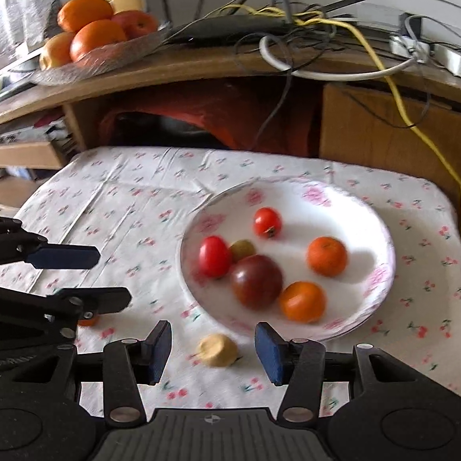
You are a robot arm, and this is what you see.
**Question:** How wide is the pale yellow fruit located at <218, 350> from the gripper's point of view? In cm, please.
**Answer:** Approximately 3.1 cm.

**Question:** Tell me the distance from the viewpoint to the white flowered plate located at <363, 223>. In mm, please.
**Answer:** Approximately 247 mm.

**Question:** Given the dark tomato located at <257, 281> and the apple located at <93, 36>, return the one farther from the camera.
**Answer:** The apple.

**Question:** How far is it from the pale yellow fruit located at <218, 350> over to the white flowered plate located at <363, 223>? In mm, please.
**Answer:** Approximately 173 mm.

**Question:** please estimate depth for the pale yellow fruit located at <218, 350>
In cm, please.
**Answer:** Approximately 19.8 cm.

